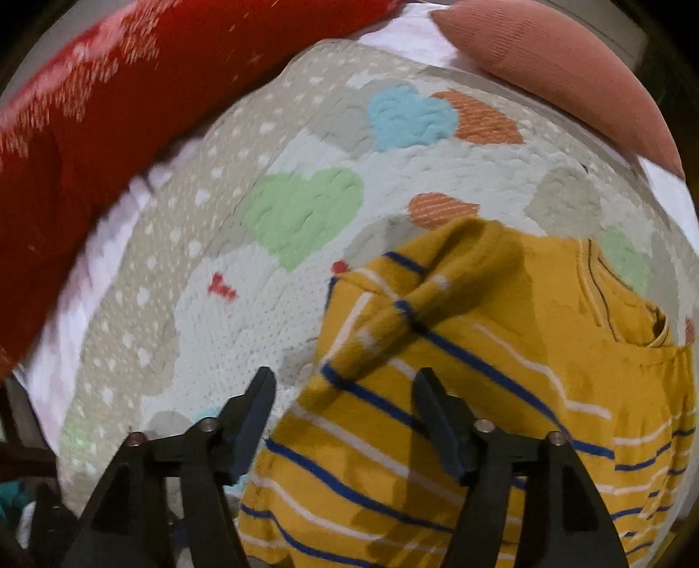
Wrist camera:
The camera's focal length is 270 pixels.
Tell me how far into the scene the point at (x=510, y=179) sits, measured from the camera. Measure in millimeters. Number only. 176
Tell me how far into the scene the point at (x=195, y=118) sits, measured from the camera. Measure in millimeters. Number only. 211
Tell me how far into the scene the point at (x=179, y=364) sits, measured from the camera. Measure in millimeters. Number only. 153
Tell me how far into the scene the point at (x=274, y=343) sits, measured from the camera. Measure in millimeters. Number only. 155
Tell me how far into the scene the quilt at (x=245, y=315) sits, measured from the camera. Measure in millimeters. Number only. 161
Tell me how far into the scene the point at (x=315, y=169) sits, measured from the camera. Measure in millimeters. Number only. 191
